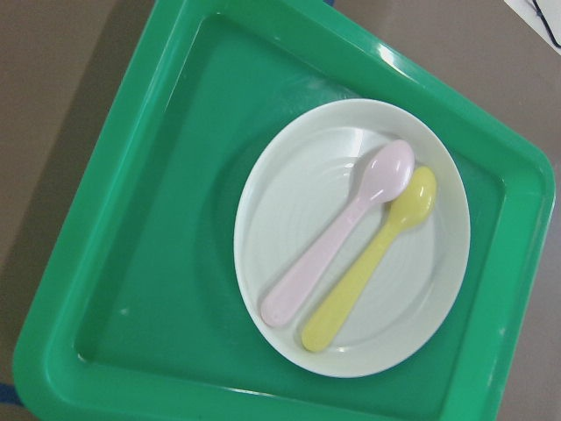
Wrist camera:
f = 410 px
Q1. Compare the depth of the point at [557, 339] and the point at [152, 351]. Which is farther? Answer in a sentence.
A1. In this photo, of the point at [557, 339] and the point at [152, 351], the more distant one is the point at [557, 339].

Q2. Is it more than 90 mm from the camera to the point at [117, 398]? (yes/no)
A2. yes

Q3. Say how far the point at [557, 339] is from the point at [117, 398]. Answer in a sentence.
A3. The distance of the point at [557, 339] from the point at [117, 398] is about 401 mm.

